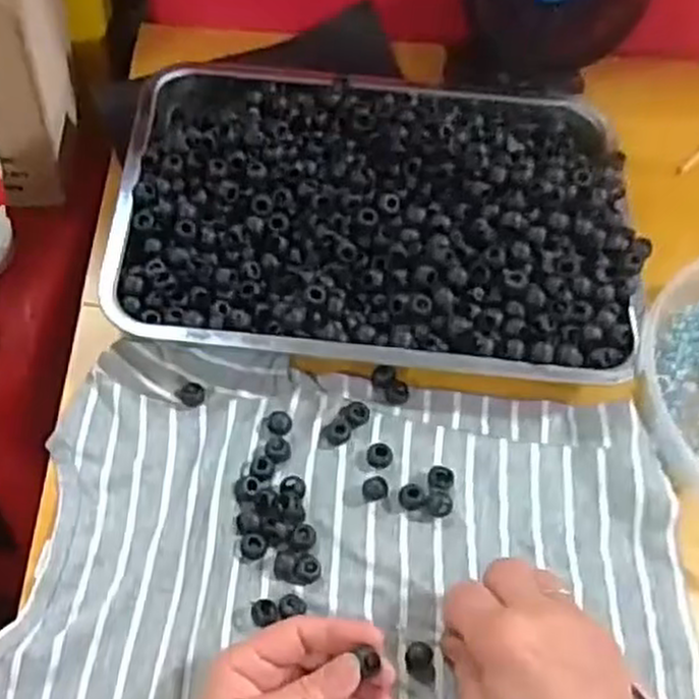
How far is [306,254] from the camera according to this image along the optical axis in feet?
1.82

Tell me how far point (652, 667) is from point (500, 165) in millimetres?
323

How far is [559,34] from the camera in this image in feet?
2.12

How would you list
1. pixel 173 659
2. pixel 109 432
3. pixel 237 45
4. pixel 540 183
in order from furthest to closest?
pixel 237 45 → pixel 540 183 → pixel 109 432 → pixel 173 659

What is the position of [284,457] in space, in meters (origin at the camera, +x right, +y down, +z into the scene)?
(-0.042, 0.068, 0.493)

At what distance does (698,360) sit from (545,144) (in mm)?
181

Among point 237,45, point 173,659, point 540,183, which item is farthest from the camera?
point 237,45

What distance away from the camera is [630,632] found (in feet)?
1.54

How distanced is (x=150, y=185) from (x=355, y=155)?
14.7cm

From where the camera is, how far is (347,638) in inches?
15.21

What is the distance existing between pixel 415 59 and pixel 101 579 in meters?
0.50

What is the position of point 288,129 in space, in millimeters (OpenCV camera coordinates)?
(-47, -148, 579)

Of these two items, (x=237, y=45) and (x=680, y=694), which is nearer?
(x=680, y=694)

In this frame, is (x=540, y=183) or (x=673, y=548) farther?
(x=540, y=183)

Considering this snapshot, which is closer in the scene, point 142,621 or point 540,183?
point 142,621

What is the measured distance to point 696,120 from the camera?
72.2cm

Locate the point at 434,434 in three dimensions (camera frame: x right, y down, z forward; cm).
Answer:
(5.0, 5.6, 52.1)

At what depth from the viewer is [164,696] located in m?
0.40

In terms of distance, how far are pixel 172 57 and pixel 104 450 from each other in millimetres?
358

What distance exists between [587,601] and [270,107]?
1.281ft

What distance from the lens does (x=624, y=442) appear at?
20.87 inches

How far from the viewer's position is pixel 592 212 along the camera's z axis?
57.2cm

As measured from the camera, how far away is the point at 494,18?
647mm
